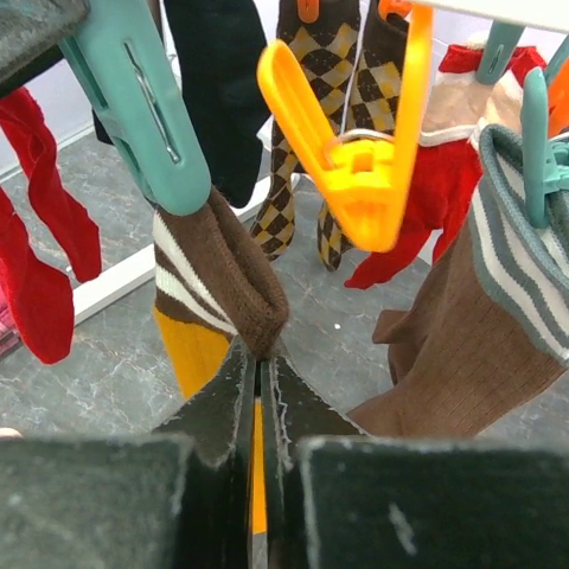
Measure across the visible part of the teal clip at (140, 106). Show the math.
Physical size ≈ 1.7 cm
Opposite edges: (105, 126), (177, 87)
Apparent size = √((177 − 105)² + (126 − 87)²) = 82 px
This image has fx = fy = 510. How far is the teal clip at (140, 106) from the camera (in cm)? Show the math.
Distance from the camera = focal length × physical size / apparent size = 510 × 1.7 / 82 = 10.6 cm
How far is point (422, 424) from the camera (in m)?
0.273
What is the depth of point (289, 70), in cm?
11.6
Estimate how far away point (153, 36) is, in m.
0.104
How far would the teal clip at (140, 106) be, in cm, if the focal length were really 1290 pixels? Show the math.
Distance from the camera = focal length × physical size / apparent size = 1290 × 1.7 / 82 = 26.7 cm
